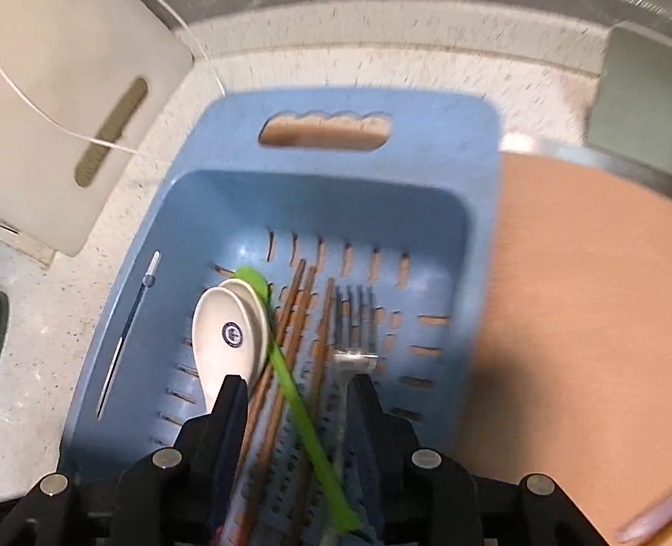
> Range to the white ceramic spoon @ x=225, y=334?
About 20.6 cm.
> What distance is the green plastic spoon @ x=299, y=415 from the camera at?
About 20.0 cm.
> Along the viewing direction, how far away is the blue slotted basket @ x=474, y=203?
About 14.9 cm.
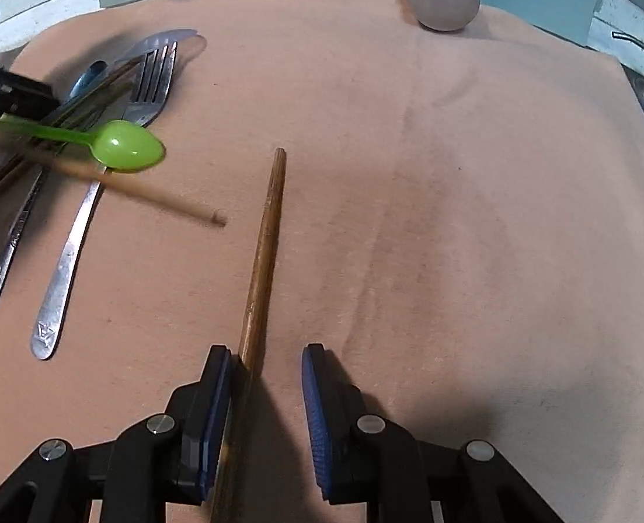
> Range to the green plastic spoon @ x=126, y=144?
About 14.8 cm.
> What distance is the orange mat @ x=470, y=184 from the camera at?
About 14.5 cm.
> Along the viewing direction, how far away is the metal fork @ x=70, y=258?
About 13.8 cm.
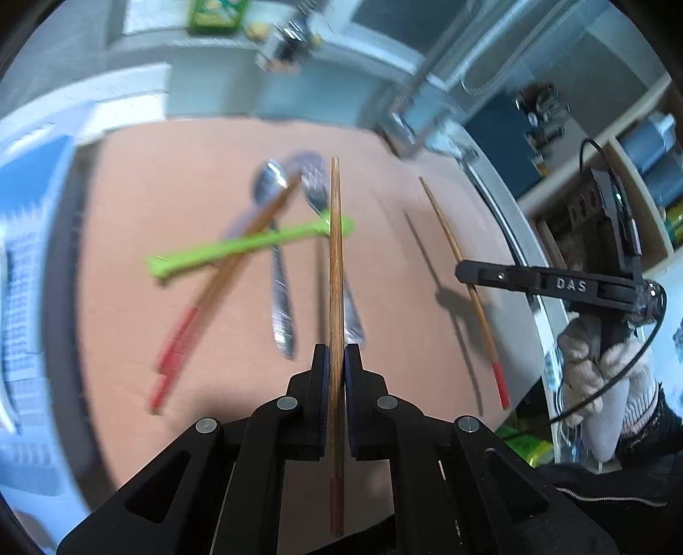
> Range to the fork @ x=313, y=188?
About 24.3 cm.
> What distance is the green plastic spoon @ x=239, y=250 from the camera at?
About 18.4 cm.
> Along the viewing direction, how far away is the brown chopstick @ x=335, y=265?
About 13.3 cm.
